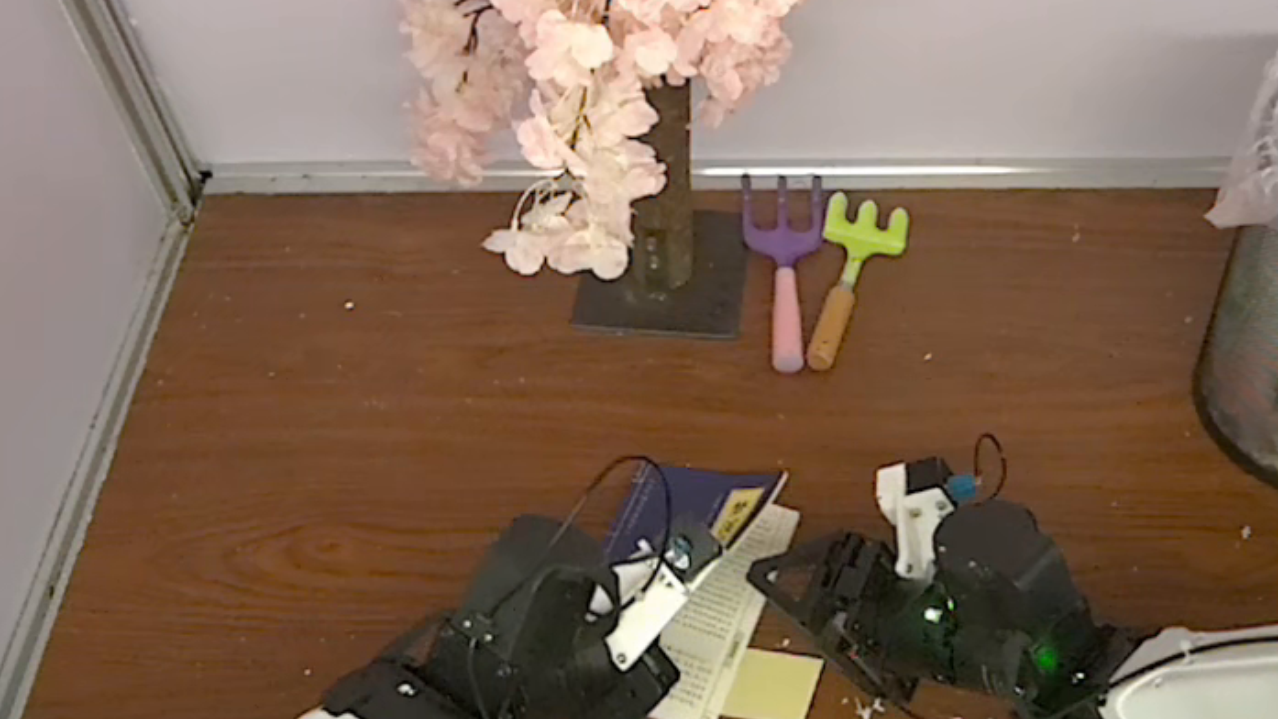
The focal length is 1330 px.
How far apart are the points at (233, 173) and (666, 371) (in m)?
0.505
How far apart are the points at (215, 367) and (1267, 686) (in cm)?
86.6
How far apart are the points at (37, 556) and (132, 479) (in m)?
0.095
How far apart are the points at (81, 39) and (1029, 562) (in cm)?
88.5
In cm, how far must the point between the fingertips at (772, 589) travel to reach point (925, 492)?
12.4
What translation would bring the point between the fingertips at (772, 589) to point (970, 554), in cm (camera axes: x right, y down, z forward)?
10.3, -5.7, -16.9
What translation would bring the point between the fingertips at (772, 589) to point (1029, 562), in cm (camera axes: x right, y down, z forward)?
13.1, -5.6, -18.5
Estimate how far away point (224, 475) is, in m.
1.071
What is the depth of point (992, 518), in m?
0.743
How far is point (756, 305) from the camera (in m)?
1.142
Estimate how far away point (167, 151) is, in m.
1.225
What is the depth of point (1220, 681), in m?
0.608
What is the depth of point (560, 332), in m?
1.137
